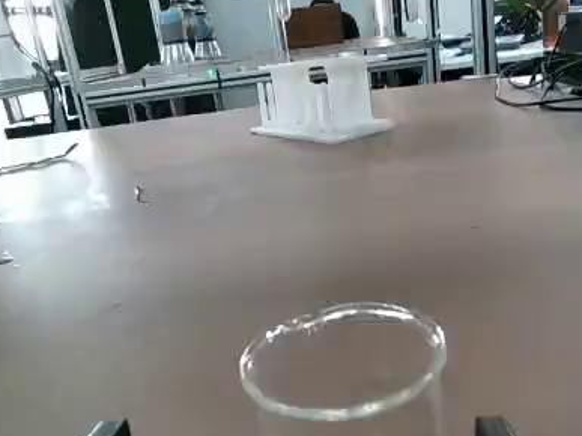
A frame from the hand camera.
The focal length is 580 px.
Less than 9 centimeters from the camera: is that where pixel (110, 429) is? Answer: no
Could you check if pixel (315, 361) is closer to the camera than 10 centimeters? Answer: no
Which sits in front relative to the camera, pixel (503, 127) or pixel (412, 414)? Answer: pixel (412, 414)
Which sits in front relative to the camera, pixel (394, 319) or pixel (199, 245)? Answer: pixel (394, 319)
